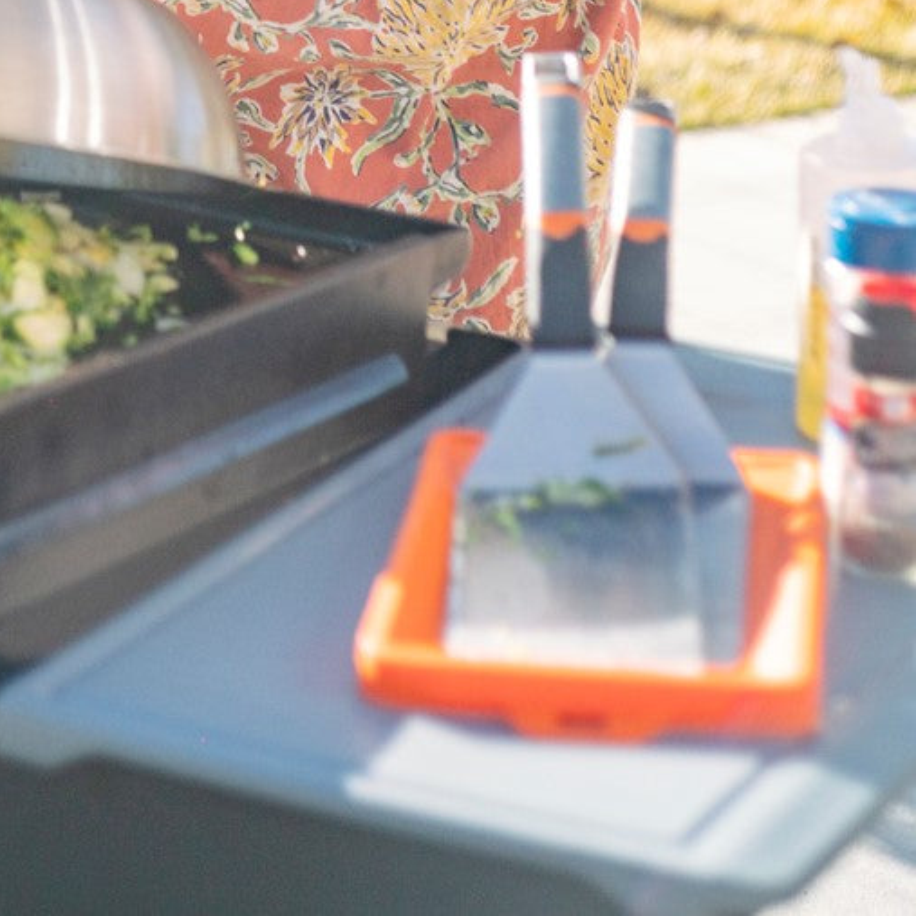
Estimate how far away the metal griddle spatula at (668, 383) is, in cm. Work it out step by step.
Opposite edges: (625, 116), (728, 660)
Physical span ≈ 27.0 cm
Apparent span = sqrt((728 - 625)^2 + (660 - 116)^2) = 554 px
Focal length ≈ 4020 px
Depth = focal length * physical span / apparent span = 4020 * 27.0 / 554 = 195.9 cm
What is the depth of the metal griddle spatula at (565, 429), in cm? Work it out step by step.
Opposite edges: (573, 57), (530, 663)
Physical span ≈ 28.9 cm
Apparent span = sqrt((573 - 530)^2 + (663 - 57)^2) = 608 px
Depth = focal length * physical span / apparent span = 4020 * 28.9 / 608 = 191.1 cm
